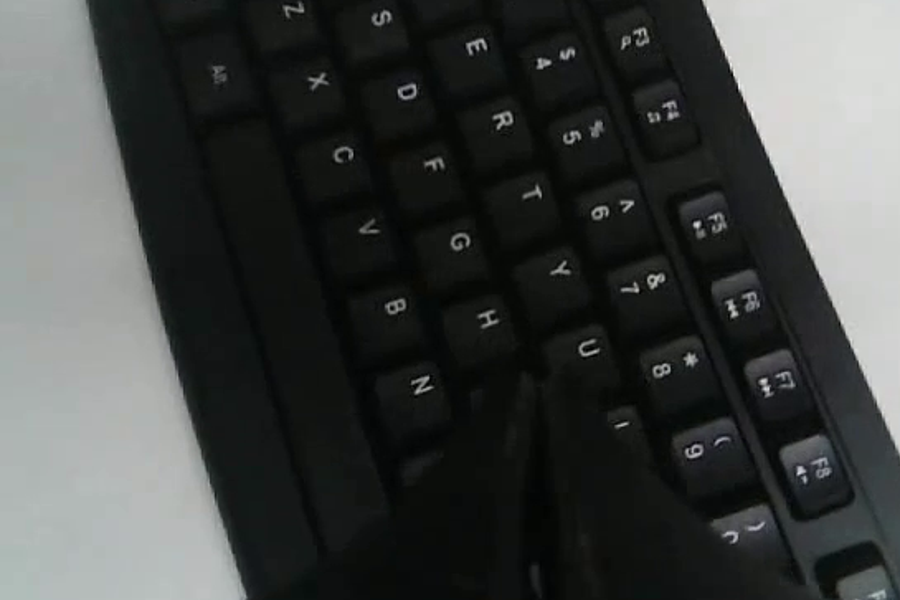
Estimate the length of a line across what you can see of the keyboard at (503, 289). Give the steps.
Physical size ≈ 14.0 cm
Edge pixels: (184, 388), (784, 204)
Size in the image = sqrt((784 - 184)^2 + (388 - 204)^2) = 628 px
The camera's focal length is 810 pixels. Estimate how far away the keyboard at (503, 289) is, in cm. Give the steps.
Depth = focal length * physical size / size in the image = 810 * 14.0 / 628 = 18.1 cm
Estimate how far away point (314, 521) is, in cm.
17.3
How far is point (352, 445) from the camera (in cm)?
17.4
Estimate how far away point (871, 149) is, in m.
0.20
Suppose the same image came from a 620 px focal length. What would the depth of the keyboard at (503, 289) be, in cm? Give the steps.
Depth = focal length * physical size / size in the image = 620 * 14.0 / 628 = 13.8 cm
